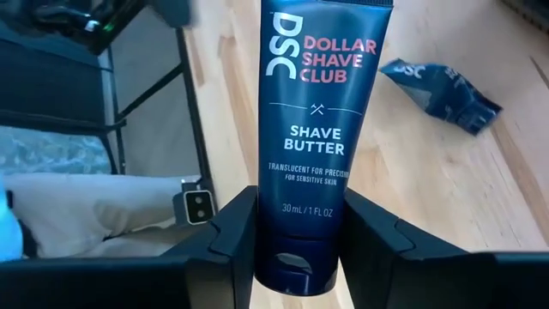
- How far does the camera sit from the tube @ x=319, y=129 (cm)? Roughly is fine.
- 8 cm
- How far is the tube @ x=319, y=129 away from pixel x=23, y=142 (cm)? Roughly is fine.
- 228 cm
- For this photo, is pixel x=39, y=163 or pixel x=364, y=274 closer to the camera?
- Pixel x=364, y=274
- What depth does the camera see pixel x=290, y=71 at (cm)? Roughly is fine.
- 8 cm
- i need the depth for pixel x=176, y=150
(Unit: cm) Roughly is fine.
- 175 cm
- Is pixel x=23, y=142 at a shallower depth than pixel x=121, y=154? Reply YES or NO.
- YES
